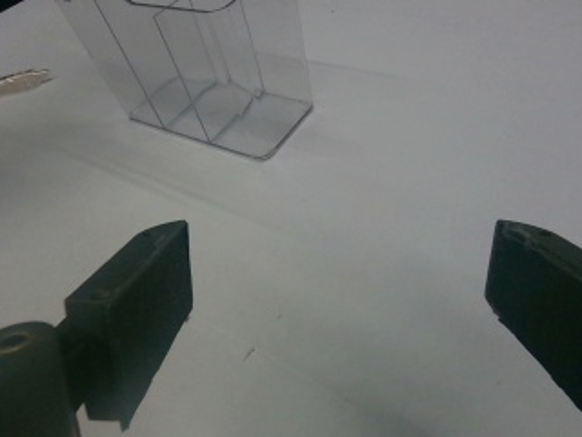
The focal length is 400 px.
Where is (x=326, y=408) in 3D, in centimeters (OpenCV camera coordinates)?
(1.3, 6.8, 14.1)

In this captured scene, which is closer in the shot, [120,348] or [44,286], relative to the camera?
[120,348]

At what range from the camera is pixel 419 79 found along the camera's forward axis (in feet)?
0.83

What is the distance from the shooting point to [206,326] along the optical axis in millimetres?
171

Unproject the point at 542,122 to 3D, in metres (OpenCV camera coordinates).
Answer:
(0.137, -0.052, 0.210)

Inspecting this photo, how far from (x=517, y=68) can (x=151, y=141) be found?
0.788ft

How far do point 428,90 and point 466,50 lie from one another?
5.2 cm

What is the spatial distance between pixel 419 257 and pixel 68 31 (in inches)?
17.25

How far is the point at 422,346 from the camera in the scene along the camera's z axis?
0.485ft

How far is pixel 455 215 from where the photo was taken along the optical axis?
182 millimetres

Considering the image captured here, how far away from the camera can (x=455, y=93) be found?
0.781 ft

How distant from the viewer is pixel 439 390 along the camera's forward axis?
137mm

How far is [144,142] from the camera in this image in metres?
0.27

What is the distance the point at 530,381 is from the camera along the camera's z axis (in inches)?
5.25

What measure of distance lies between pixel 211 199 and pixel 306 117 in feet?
0.27

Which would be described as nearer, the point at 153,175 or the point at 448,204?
the point at 448,204

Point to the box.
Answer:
(210, 73)
